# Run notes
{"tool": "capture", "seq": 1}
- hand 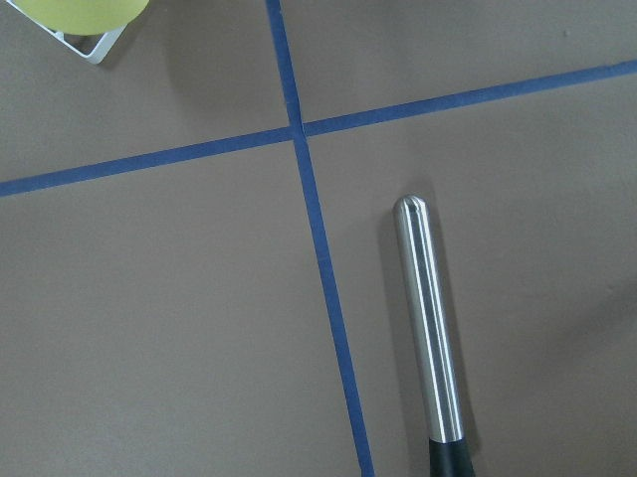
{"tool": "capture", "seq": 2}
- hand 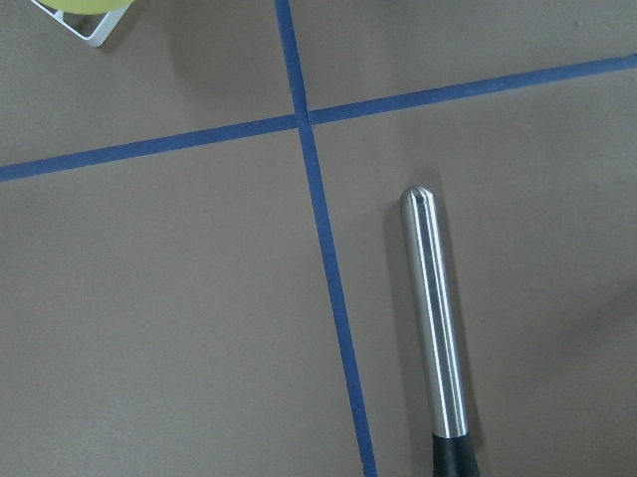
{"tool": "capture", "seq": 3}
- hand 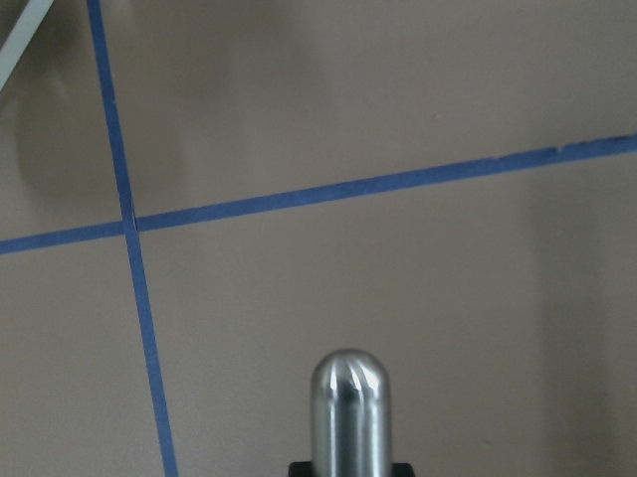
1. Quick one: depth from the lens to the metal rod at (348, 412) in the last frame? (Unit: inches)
~5.7 inches
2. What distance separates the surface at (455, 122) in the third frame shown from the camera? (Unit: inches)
~10.3 inches
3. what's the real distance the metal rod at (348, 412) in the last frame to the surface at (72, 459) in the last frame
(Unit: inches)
~11.2 inches
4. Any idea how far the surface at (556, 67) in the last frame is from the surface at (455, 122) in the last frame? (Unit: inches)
~2.3 inches
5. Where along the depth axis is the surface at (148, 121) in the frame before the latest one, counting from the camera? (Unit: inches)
~12.5 inches
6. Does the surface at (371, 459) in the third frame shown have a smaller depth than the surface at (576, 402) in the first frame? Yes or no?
Yes
